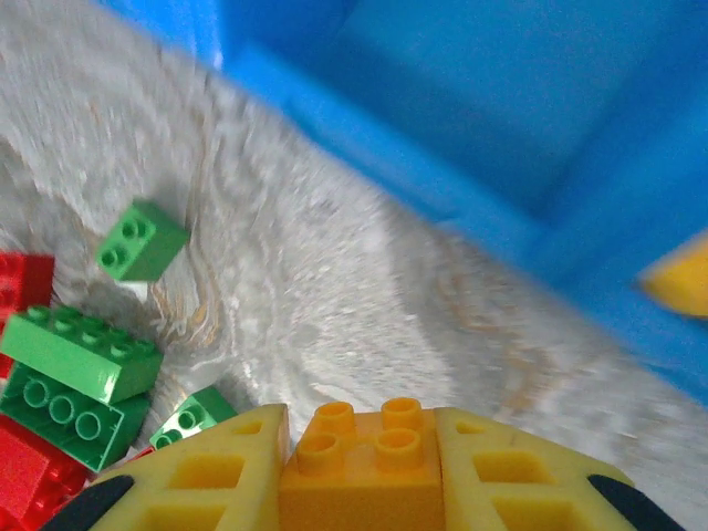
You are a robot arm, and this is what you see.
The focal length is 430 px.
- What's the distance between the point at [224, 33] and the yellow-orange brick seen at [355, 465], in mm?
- 145 mm
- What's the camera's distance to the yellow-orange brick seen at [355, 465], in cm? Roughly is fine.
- 8 cm
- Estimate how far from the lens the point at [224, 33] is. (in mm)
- 150 mm
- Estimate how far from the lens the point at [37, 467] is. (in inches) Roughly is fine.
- 8 in
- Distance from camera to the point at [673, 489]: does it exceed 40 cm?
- no
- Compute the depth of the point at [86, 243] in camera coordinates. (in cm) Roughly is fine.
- 23 cm
